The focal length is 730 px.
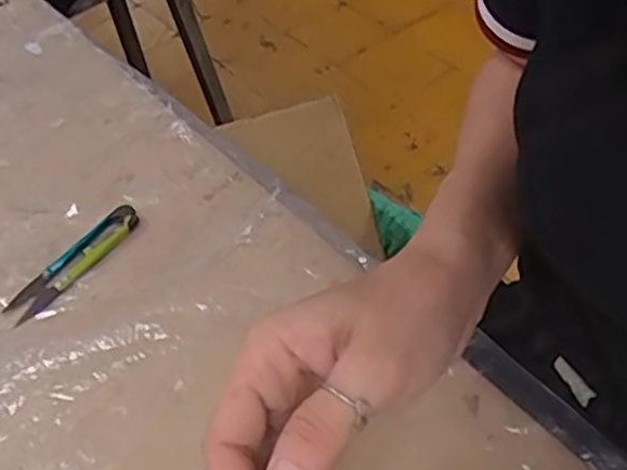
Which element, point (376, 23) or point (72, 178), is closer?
point (72, 178)

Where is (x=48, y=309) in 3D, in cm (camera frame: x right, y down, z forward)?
(-15.5, 4.3, 43.3)

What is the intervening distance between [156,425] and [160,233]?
128mm

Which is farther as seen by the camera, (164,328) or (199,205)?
(199,205)

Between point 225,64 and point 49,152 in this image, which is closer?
point 49,152

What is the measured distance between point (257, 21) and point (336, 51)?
22.3cm

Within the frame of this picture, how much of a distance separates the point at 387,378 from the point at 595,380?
0.592 feet

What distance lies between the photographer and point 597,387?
372 millimetres

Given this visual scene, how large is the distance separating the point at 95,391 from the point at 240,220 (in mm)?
136

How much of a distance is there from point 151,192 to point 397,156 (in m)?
1.055

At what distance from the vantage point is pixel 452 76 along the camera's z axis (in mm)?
1651

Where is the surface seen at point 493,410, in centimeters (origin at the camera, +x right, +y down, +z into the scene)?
(9.1, 8.9, 36.9)

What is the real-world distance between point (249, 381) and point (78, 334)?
7.59 inches

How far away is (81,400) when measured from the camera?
39.3 cm

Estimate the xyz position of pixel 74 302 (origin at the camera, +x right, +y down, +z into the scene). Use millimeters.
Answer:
(-140, 40, 435)

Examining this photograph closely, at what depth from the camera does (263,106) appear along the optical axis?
1.664 m

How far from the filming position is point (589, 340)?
1.244 ft

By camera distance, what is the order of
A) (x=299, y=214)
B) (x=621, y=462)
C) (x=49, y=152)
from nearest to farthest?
1. (x=621, y=462)
2. (x=299, y=214)
3. (x=49, y=152)

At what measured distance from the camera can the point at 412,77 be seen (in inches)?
65.08

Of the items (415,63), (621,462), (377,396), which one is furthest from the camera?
(415,63)

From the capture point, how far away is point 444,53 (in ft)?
5.559

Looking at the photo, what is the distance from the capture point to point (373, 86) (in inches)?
64.84

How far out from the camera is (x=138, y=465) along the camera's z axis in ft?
1.206
